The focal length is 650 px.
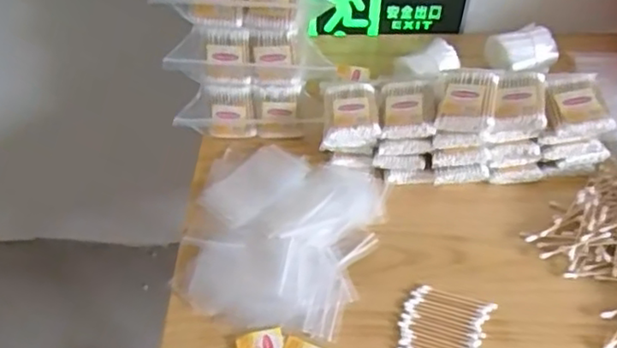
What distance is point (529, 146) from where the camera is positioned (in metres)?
0.691

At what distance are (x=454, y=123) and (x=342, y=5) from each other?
28.0 cm

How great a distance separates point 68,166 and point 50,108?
153mm

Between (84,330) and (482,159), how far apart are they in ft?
2.670

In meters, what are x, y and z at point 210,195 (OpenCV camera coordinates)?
(-0.107, 0.024, 0.699)

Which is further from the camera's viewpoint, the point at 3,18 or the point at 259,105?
the point at 3,18

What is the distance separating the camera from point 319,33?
0.905 metres

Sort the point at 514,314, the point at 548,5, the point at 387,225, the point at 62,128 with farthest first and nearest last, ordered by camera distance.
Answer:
the point at 62,128 > the point at 548,5 > the point at 387,225 > the point at 514,314

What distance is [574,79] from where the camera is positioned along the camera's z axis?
2.289 feet

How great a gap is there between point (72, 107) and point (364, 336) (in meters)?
1.093

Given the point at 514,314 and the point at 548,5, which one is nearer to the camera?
the point at 514,314

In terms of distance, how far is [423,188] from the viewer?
28.26 inches

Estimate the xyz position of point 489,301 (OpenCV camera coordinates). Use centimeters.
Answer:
(17.0, 12.0, 61.5)

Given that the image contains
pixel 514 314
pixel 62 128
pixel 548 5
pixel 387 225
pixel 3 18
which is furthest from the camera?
pixel 62 128

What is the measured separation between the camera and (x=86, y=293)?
1178 millimetres

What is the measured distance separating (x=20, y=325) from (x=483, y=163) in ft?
2.921

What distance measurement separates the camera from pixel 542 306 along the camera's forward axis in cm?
61.7

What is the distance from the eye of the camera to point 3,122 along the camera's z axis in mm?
1381

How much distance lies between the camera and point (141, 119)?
156.6cm

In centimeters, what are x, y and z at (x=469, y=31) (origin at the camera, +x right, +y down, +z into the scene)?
(22.0, -19.5, 90.0)

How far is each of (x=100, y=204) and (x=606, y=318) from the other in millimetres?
1264

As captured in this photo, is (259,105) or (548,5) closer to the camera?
(259,105)

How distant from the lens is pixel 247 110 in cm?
74.3
